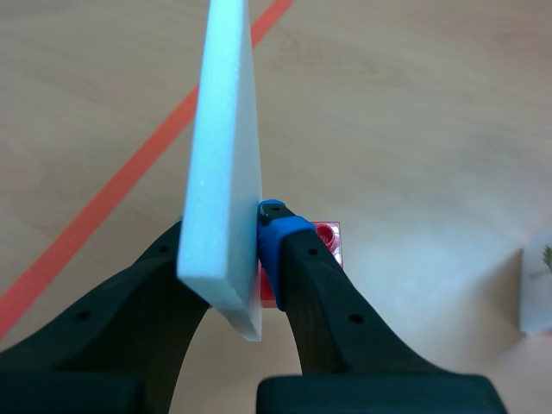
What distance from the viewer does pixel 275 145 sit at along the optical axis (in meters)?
0.272

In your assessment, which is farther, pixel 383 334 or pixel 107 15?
pixel 107 15

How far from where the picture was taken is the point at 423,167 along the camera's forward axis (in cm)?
26.0

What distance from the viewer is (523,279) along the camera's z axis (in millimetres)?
211

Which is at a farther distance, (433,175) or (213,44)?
(433,175)

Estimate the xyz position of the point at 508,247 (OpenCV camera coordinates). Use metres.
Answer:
(0.154, 0.029, 0.226)

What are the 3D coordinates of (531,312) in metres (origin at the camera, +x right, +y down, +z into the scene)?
(0.145, 0.062, 0.193)

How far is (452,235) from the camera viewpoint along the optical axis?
0.231 m

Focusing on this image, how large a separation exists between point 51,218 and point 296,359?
0.654 ft

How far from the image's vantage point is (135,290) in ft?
0.239

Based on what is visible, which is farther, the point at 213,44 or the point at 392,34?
the point at 392,34

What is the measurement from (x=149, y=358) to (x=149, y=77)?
30.0 centimetres

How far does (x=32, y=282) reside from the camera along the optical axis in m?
0.220

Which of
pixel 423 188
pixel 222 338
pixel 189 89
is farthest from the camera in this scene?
pixel 189 89

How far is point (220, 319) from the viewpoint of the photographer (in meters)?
0.207

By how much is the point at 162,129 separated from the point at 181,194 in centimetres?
6.9

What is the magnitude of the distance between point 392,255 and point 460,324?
0.056 metres

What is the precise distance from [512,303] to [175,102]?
0.976 ft

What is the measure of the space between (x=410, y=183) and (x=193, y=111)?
7.46 inches

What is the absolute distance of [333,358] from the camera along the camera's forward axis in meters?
0.061

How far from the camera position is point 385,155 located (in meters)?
0.265

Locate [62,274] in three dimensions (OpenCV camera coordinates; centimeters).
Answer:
(-14.6, 4.6, 22.2)

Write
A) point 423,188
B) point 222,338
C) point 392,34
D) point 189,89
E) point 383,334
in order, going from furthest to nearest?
1. point 392,34
2. point 189,89
3. point 423,188
4. point 222,338
5. point 383,334
